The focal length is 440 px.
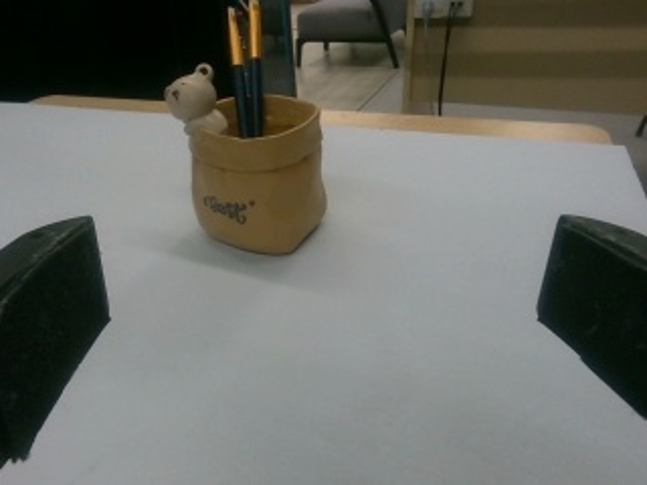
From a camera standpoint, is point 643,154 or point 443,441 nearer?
point 443,441

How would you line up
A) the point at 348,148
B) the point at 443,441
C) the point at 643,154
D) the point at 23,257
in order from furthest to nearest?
the point at 643,154
the point at 348,148
the point at 443,441
the point at 23,257

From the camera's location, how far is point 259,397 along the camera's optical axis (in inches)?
7.25

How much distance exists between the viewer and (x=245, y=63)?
0.896 feet

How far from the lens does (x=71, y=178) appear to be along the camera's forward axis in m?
0.38

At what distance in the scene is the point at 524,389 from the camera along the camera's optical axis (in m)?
0.18

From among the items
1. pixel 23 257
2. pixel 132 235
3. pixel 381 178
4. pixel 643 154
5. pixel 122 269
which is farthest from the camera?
pixel 643 154

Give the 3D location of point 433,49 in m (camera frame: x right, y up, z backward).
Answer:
(0.357, 0.630, -1.459)

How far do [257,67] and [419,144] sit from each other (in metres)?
0.17

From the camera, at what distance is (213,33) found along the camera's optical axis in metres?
1.44

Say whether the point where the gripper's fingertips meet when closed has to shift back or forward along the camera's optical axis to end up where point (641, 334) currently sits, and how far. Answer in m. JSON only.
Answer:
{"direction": "back", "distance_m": 0.043}

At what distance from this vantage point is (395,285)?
9.35 inches

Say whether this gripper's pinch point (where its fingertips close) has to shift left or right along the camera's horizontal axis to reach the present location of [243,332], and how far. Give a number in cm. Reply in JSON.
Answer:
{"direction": "left", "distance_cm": 4.0}

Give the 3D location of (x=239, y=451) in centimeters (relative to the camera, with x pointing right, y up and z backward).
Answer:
(-3.2, -7.9, -16.4)

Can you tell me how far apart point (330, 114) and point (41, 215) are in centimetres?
33.9

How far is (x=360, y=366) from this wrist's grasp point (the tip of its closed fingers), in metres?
0.10

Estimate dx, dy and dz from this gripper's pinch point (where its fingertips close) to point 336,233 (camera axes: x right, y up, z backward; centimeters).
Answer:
(0.8, 1.2, -17.1)

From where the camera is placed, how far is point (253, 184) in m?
0.24

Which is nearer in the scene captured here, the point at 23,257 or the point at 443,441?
the point at 23,257

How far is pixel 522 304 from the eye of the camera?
22.0 cm

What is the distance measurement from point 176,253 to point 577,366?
8.68 inches

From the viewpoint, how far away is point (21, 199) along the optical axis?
353 millimetres

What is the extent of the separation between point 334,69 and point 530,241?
11.045ft

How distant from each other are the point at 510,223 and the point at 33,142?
48.6cm

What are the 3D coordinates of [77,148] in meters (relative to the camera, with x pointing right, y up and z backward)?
(-0.257, 0.099, -0.440)

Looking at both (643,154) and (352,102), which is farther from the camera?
(352,102)

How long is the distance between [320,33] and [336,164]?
3275mm
